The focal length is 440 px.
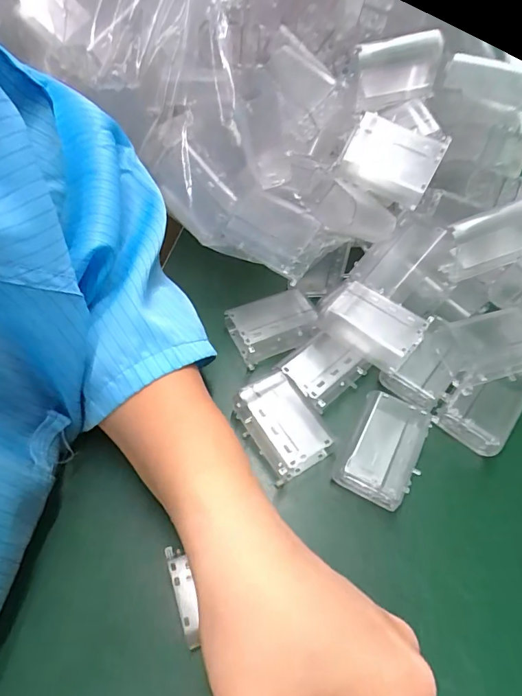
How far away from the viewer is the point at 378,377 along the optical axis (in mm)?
283

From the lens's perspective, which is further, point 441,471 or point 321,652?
point 441,471

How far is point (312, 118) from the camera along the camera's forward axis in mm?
271

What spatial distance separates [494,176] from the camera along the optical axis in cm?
29.2

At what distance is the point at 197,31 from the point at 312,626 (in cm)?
32.8

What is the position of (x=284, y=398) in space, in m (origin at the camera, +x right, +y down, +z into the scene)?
(0.014, 0.030, 0.258)

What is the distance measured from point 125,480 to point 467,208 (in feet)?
0.909

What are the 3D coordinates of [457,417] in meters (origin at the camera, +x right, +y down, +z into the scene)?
(0.115, 0.041, 0.255)

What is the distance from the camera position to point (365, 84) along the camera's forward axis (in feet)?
0.959

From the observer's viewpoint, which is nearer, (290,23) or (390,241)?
(390,241)

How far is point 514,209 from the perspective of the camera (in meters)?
0.272

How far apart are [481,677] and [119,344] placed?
0.752 ft

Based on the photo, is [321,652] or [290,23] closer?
[321,652]

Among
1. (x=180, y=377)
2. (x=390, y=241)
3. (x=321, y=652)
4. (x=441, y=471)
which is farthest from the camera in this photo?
(x=390, y=241)

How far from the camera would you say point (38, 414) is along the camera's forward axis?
21.3 centimetres

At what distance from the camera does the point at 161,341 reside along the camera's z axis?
210mm

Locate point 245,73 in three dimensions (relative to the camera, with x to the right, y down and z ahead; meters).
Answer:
(-0.011, -0.188, 0.298)

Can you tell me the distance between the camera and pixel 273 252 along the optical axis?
0.868 ft

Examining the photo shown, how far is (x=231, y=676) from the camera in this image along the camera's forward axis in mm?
134

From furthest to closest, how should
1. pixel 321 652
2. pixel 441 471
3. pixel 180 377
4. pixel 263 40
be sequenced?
pixel 263 40, pixel 441 471, pixel 180 377, pixel 321 652

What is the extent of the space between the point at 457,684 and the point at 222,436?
157 millimetres

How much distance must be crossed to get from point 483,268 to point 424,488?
0.489 feet

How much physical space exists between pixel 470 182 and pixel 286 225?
0.442ft
